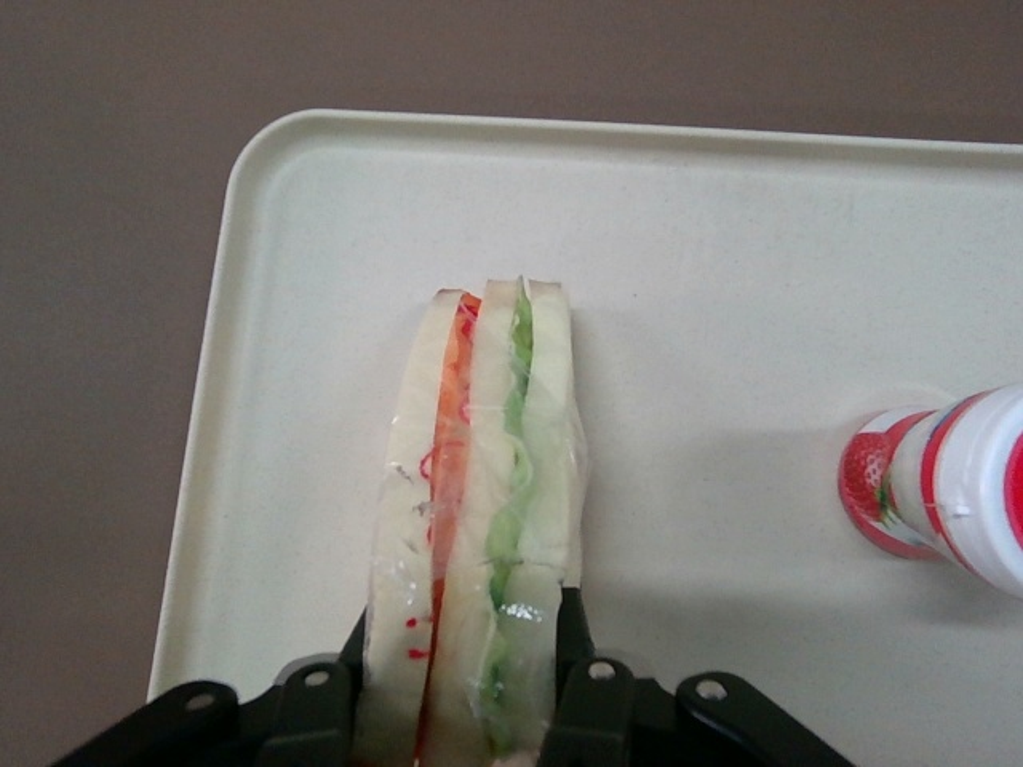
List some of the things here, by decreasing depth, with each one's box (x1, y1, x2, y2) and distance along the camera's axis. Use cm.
1. white tray: [150, 112, 1023, 765]; 22.2 cm
2. white red bottle: [839, 384, 1023, 598]; 16.0 cm

